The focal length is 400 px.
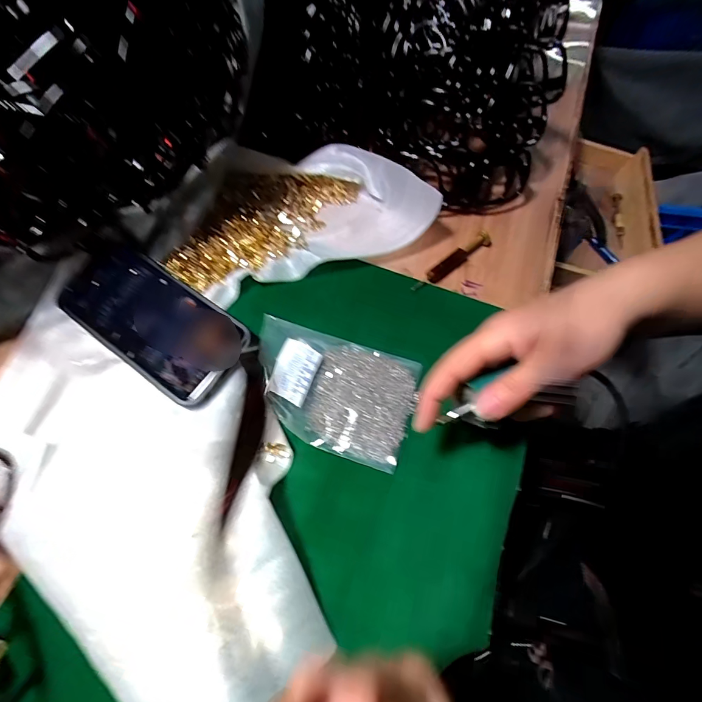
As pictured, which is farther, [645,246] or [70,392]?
[645,246]

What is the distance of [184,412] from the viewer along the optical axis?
0.317m

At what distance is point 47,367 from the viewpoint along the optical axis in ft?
1.086

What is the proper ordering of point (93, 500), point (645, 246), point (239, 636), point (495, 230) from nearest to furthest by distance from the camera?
point (239, 636)
point (93, 500)
point (495, 230)
point (645, 246)

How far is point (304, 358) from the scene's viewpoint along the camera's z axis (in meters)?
0.318

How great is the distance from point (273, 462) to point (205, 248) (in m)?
0.212

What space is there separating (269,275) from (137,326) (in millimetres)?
121

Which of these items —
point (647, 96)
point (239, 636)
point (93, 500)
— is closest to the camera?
point (239, 636)

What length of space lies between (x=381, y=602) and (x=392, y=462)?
0.089m

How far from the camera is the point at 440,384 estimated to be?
24.6 cm

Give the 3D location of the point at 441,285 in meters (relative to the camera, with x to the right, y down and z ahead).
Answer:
(0.085, -0.061, 0.378)

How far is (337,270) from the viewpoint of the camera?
37.7cm

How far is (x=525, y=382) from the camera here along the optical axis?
23.4 cm

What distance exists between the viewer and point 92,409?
31.9 centimetres

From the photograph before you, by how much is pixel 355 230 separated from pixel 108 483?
307 millimetres

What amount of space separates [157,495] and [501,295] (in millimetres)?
328

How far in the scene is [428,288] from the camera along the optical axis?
37.3 centimetres

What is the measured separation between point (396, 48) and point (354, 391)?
0.377m

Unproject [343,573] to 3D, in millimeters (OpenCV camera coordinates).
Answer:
(-5, 148, 267)

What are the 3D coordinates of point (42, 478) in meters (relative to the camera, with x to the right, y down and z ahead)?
(-0.221, 0.091, 0.288)

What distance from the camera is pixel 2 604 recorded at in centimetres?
25.2

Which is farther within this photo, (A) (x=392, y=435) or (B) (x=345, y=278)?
(B) (x=345, y=278)

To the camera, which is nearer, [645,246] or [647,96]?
[645,246]
